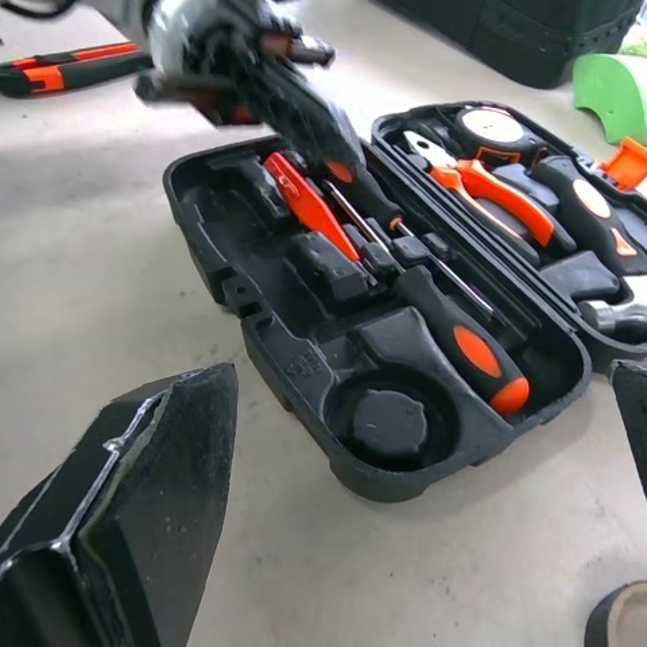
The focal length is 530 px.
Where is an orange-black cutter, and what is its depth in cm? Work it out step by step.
Location: (66, 68)
Edge pixels: (65, 53), (70, 91)
Size in the image = √((70 - 65)² + (91 - 53)²) = 38 px
Physical size ≈ 2.9 cm
Depth = focal length × physical size / size in the image = 530 × 2.9 / 38 = 40.4 cm
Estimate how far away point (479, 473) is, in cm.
23.4
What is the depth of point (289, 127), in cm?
25.4
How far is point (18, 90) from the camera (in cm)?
37.2
